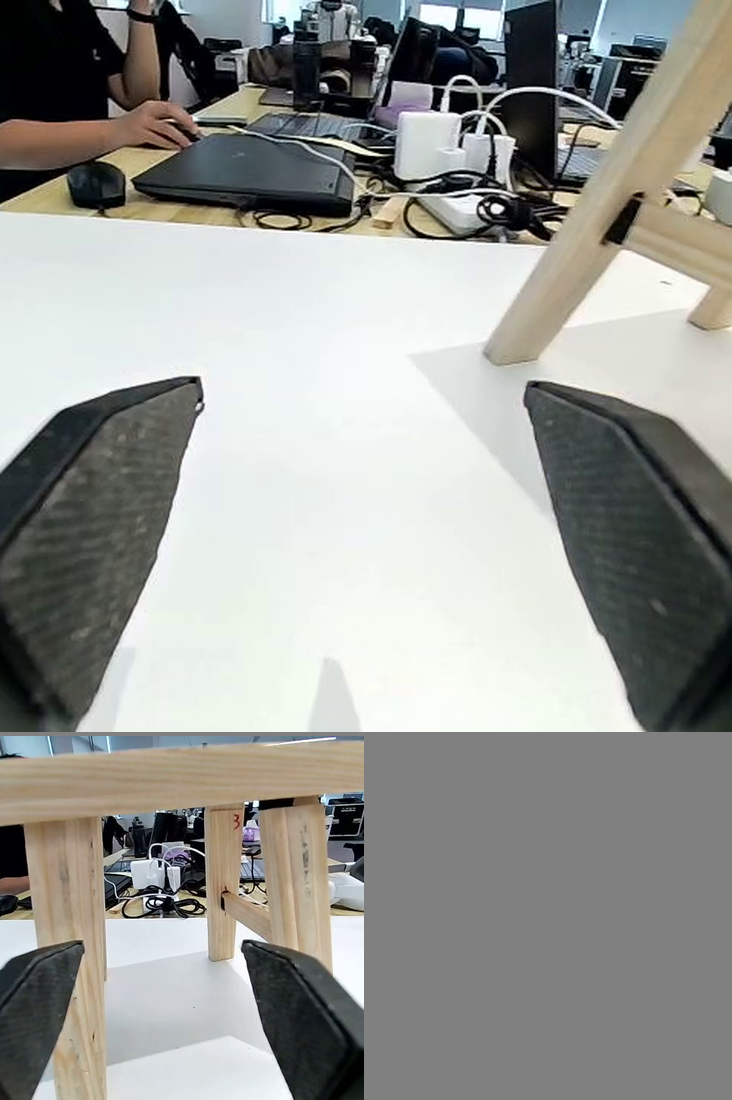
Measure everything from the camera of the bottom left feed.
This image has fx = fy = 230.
- Where along the depth axis is the surface at column 42, row 907, counting from the camera? [centimetres]
= 11.7
- Is the surface at column 196, row 963 located more distant from the camera compared to the crossbar seen at column 248, row 912? Reply YES or NO.
= YES
- Is the camera more than 9 centimetres away from the surface at column 192, row 1064? Reply YES or NO.
= YES
- Would the surface at column 215, row 835 be farther from the viewpoint than the surface at column 178, row 966? Reply YES or NO.
= NO
- Next, the distance between the crossbar seen at column 248, row 912 and the surface at column 321, row 767. [centimetres]
= 14.2
- Find the distance between the surface at column 87, row 1030 and the camera. [centimetres]
= 13.0
- Straight-line distance, the surface at column 42, row 907 to the surface at column 87, row 1030? [centimetres]
= 7.6
